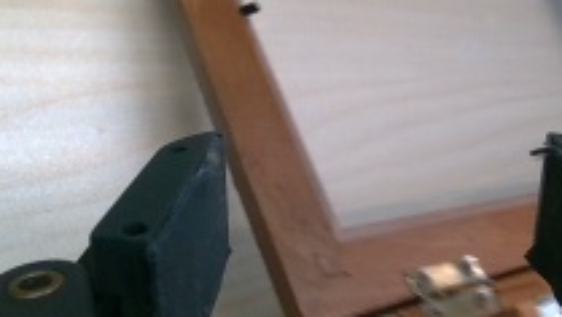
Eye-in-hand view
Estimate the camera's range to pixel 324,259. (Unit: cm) approx. 13.7 centimetres
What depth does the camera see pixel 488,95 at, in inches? approx. 10.4 inches
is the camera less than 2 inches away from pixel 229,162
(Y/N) N
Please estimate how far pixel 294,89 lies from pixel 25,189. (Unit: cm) approx. 9.6 centimetres
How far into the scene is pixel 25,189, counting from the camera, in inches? approx. 6.3 inches
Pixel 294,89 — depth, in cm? approx. 21.5 centimetres
